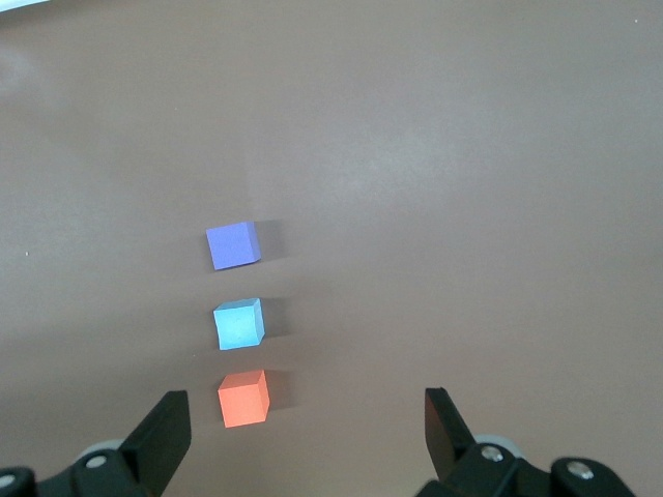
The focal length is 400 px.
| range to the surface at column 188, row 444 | 15.2 centimetres |
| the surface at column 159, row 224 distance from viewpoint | 63.2 centimetres |
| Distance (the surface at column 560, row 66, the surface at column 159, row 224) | 67.4 centimetres |
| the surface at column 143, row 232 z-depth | 63.3 centimetres |
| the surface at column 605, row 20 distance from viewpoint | 60.8 centimetres |
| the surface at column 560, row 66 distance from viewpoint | 61.4 centimetres |
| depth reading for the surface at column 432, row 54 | 61.2 centimetres |
